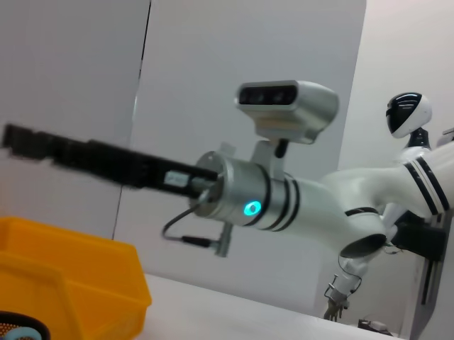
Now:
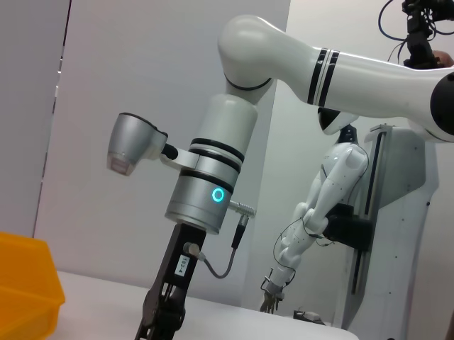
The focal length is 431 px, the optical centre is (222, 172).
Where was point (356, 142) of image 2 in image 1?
[428, 145]
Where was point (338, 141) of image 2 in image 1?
[408, 144]
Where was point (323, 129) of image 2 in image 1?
[392, 132]
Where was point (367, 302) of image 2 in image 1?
[439, 314]
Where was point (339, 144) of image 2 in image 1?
[409, 148]
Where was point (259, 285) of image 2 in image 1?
[323, 292]
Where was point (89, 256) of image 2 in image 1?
[165, 258]
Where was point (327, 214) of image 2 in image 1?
[396, 222]
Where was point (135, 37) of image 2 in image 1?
[209, 49]
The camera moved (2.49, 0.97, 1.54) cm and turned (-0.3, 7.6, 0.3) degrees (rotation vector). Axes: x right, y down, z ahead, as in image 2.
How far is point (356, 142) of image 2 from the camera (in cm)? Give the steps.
In image 1: (428, 145)
Lens distortion: small
With the camera's turn undone = (428, 145) rotated by (0.3, -7.6, -0.3) degrees = (362, 143)
Shift in x = 362 - 356 = 6 px, too small to triangulate
Depth by eye ~ 195.8 cm
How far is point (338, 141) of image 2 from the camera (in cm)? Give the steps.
In image 1: (408, 144)
Lens distortion: small
With the camera's turn undone = (408, 144) rotated by (0.3, -7.6, -0.3) degrees = (343, 142)
Shift in x = 343 - 338 = 5 px, too small to triangulate
Depth by eye ~ 199.5 cm
